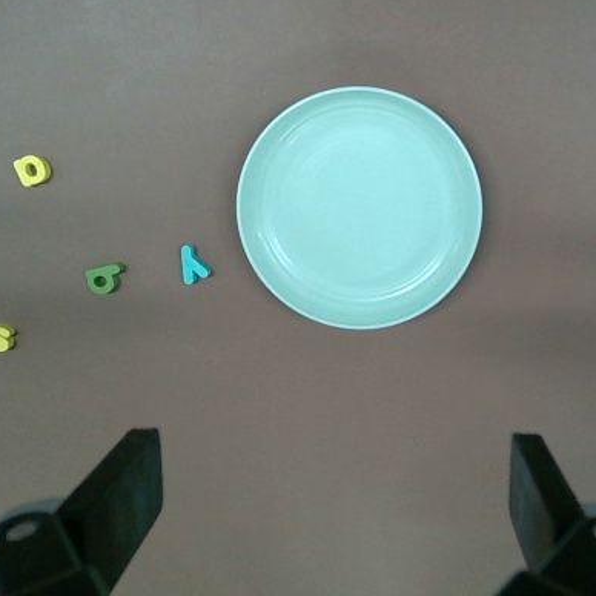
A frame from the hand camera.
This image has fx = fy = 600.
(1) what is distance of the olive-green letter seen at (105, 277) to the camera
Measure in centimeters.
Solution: 52.2 centimeters.
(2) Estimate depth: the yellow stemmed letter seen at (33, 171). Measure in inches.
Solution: 20.2 inches.
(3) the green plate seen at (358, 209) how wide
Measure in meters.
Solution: 0.198 meters.
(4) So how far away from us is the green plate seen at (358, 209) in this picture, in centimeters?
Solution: 49.9 centimeters.
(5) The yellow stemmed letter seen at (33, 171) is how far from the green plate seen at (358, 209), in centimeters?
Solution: 28.5 centimeters.
